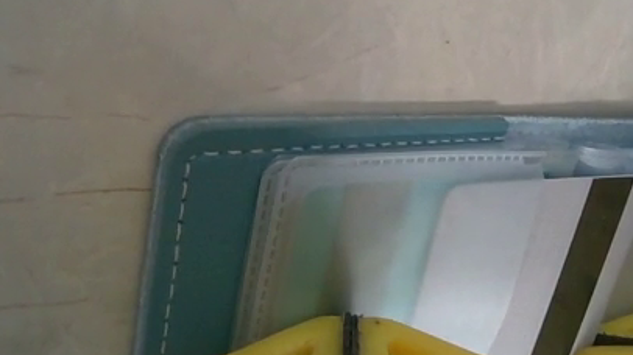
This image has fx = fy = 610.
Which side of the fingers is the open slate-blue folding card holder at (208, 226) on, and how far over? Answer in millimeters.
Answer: 18mm left
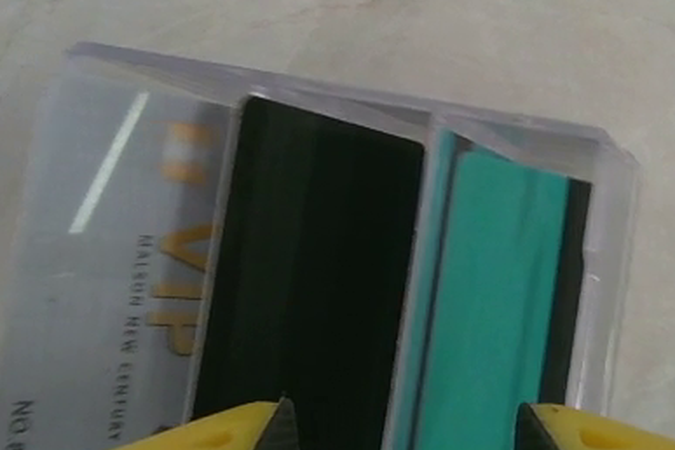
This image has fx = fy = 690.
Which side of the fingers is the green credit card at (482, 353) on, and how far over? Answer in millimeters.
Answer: 16mm right
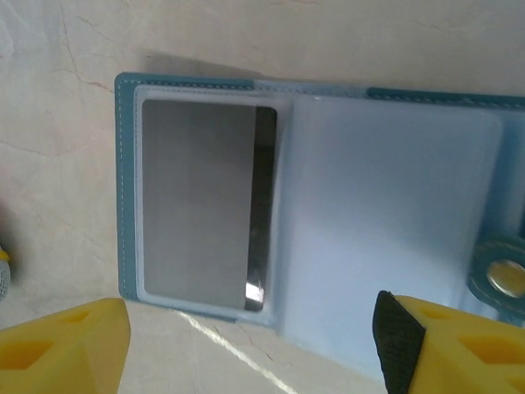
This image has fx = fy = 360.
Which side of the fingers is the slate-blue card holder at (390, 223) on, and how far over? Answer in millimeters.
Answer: 46mm right
